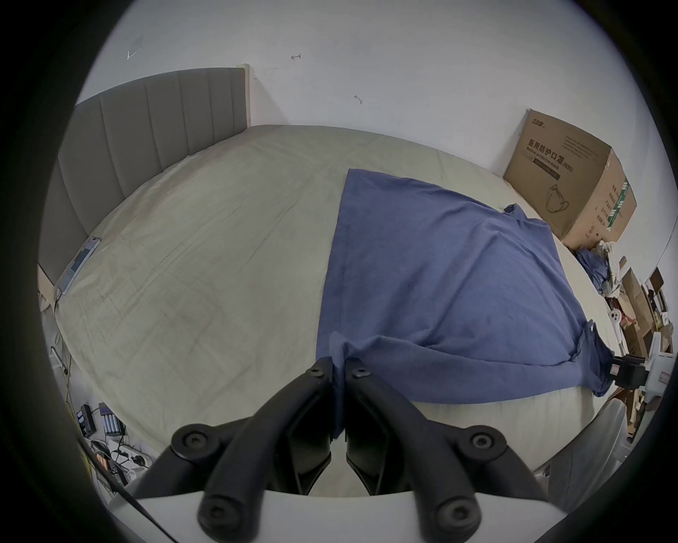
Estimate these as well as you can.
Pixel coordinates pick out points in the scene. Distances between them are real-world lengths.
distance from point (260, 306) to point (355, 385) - 136 millimetres.
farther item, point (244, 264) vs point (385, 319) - Point (244, 264).
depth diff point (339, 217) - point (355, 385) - 215 millimetres.
